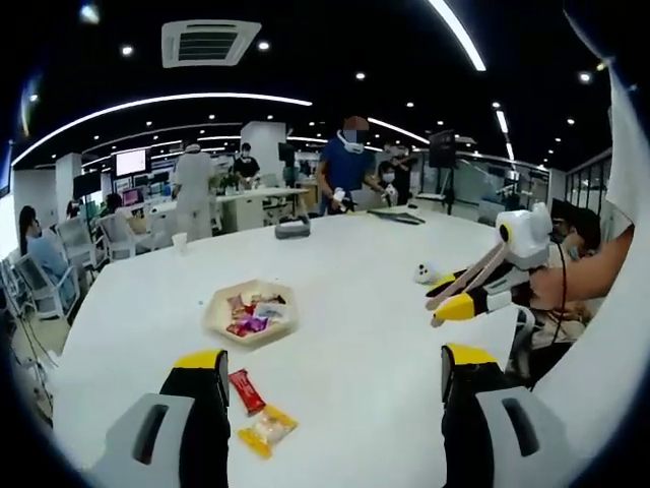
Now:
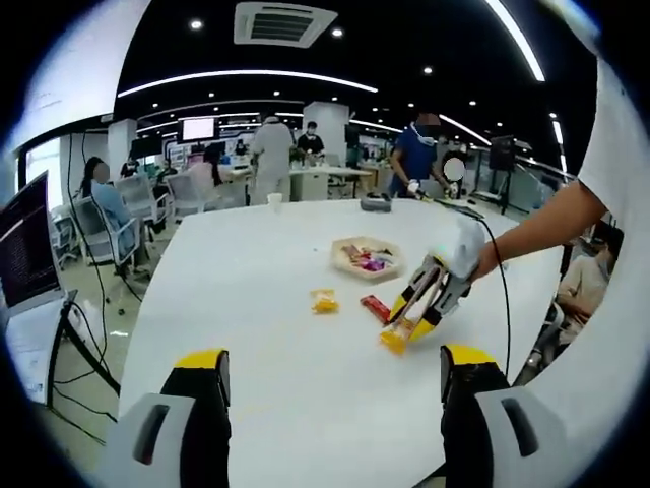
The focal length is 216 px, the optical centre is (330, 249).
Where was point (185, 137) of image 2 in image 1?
[118, 173]
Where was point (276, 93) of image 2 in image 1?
[212, 116]
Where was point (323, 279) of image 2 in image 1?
[196, 345]
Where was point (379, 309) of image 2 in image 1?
[244, 392]
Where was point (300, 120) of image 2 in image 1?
[238, 142]
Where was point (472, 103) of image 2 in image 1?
[410, 104]
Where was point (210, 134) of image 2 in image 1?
[143, 167]
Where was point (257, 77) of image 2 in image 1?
[190, 102]
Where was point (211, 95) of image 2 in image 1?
[149, 123]
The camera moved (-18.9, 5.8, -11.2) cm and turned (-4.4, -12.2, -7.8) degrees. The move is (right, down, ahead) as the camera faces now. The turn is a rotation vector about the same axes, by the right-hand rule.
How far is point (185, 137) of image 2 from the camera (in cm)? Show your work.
Match in image 1: (118, 173)
Lens distortion: too large to triangulate
Estimated depth ≈ 198.1 cm
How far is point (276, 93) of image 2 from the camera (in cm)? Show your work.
Match in image 1: (212, 116)
Lens distortion: too large to triangulate
Estimated depth ≈ 424.2 cm
